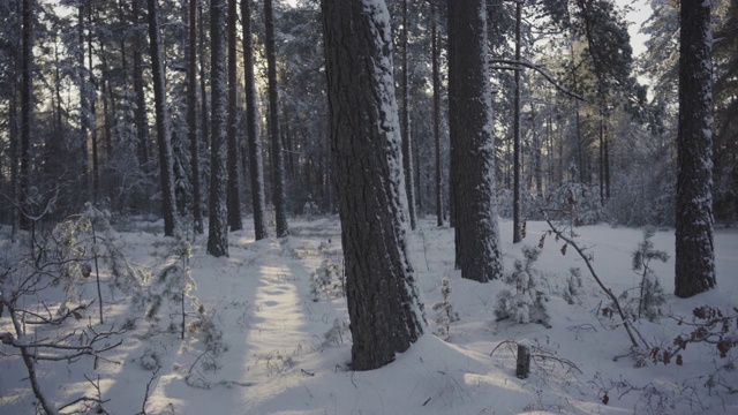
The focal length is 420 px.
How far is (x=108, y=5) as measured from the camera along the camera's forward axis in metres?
21.4

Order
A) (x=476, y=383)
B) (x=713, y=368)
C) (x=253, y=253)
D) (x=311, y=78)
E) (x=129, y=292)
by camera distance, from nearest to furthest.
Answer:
(x=476, y=383)
(x=713, y=368)
(x=129, y=292)
(x=253, y=253)
(x=311, y=78)

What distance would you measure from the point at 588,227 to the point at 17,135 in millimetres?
23548

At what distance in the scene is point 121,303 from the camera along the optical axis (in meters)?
5.95

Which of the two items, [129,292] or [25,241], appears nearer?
[129,292]

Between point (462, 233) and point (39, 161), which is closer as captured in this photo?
point (462, 233)

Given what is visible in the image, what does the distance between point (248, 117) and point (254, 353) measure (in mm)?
10225

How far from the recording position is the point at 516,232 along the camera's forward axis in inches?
592

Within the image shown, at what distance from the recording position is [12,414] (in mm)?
3266

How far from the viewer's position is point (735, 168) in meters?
15.2

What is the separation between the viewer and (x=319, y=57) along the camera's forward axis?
19562 millimetres

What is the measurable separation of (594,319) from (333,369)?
12.3ft

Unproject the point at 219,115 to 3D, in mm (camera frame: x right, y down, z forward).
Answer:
(-3694, -2268, 10391)

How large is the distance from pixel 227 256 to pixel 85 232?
5246mm

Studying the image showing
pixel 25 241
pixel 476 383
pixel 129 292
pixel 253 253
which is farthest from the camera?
pixel 253 253

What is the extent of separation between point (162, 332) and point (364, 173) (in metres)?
3.29

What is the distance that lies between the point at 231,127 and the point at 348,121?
34.7ft

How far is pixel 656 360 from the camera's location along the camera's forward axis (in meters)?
4.13

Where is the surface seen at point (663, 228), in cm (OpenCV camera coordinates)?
(1213, 88, 1730)

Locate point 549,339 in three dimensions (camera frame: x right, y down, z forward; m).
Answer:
(2.16, 1.58, 5.02)

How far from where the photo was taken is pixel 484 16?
6867 mm

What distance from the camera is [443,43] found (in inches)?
699

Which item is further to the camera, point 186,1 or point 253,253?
point 186,1
